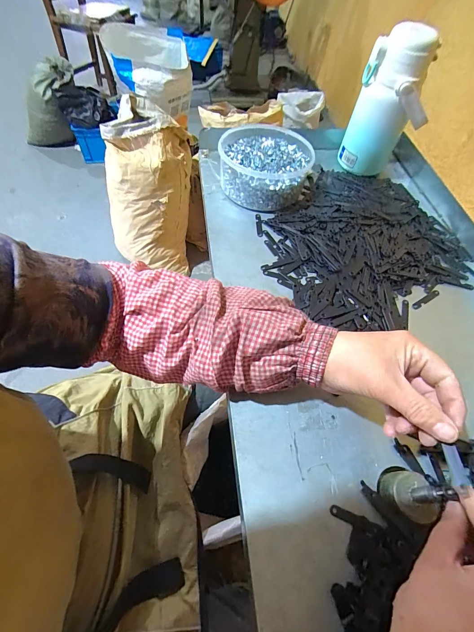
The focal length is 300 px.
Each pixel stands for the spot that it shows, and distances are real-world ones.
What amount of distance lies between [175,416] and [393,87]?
63.1 centimetres

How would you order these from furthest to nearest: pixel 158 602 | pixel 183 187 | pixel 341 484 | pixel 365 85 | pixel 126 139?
pixel 183 187 > pixel 126 139 > pixel 365 85 > pixel 158 602 > pixel 341 484

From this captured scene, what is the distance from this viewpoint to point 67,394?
0.476m

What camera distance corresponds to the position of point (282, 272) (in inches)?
16.41

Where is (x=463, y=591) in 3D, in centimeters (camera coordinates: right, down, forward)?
(12.8, 15.6, 17.1)

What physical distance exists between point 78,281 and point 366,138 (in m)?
0.545

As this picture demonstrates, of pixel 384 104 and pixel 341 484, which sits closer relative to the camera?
pixel 341 484

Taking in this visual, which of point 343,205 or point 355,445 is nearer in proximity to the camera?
point 355,445

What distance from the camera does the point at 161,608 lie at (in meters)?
0.385

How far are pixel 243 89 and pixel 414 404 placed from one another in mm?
2831

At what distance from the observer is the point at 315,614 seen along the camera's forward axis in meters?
0.232

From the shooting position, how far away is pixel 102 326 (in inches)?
11.11

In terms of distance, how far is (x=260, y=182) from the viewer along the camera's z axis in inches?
17.84

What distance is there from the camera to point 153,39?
128.6cm

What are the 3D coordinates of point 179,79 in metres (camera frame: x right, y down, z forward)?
(-0.241, -0.989, 1.260)

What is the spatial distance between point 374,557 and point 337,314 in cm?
23.4

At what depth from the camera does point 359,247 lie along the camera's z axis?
0.435 metres

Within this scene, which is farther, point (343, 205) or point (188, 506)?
point (343, 205)

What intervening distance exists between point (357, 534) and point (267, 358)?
0.167 meters

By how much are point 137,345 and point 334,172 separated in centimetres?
49.7

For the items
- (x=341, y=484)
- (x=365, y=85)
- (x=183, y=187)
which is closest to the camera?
(x=341, y=484)

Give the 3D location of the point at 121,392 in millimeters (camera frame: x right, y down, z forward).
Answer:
(-201, 134, 526)

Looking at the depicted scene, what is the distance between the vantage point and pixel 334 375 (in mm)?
255
